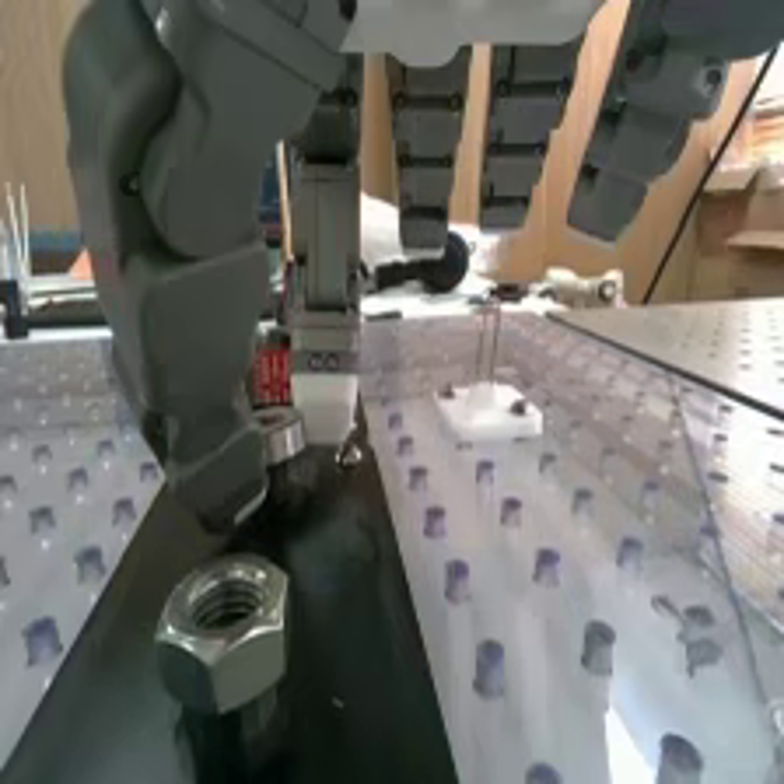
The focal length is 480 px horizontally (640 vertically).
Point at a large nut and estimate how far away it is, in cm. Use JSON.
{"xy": [222, 631], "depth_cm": 6.9}
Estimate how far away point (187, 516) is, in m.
0.133
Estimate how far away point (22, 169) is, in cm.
226.0
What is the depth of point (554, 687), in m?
0.093
